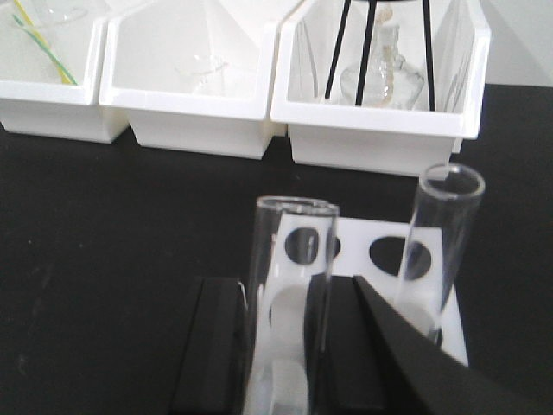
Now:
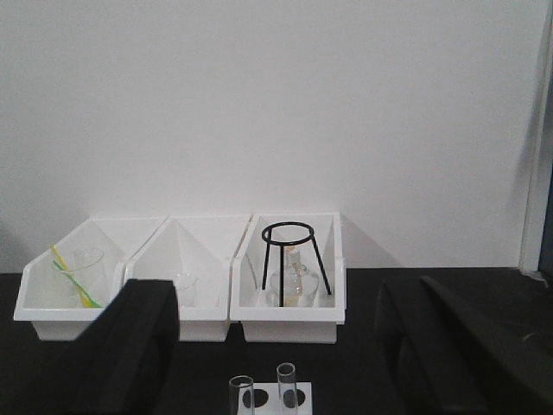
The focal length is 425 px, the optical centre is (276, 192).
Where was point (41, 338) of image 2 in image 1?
[6, 127]
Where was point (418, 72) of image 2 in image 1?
out of view
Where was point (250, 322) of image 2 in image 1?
[303, 130]
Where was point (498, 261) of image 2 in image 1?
out of view
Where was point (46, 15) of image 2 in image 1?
out of view
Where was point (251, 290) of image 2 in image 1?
[308, 88]
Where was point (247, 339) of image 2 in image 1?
[297, 159]
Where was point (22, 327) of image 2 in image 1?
out of view
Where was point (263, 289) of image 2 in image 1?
[326, 97]
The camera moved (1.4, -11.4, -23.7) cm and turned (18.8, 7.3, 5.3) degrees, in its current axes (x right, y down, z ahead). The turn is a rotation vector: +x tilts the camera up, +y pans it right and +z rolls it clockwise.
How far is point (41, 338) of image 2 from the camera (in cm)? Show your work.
In image 1: (6, 127)
Lens distortion: small
Without the rotation = (6, 127) rotated by (-18.8, -7.3, -5.3) degrees = (-81, 299)
Parallax in x = -81 − 41 = -122 px
Pixels from centre = -81 − 276 = -357 px
Depth = (focal length × move right − pixels from centre × move ahead) ÷ parallax = (425 × 1.4 − (-357) × (-23.7)) ÷ (-122) = (595 − 8460.9) ÷ (-122) = -7865.9 ÷ (-122) = 64.5 cm
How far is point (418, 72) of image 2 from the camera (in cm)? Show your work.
In image 1: out of view, so can't triangulate
Depth ≈ 66.6 cm
